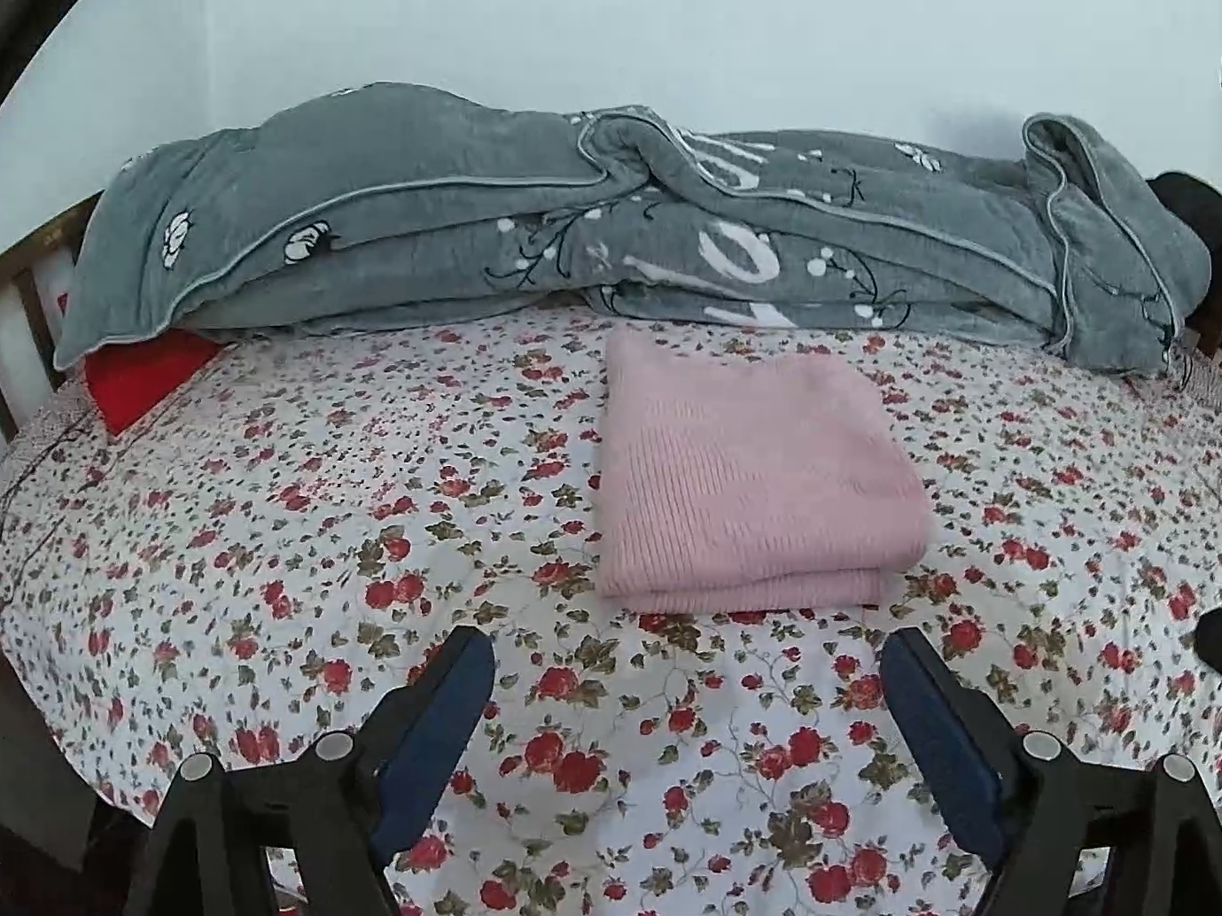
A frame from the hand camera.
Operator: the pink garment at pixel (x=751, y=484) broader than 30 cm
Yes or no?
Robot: no
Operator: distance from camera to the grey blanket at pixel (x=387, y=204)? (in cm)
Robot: 47.8 cm
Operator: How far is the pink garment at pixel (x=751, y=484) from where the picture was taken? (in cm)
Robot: 31.7 cm
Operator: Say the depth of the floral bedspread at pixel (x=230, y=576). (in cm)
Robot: 29.4 cm
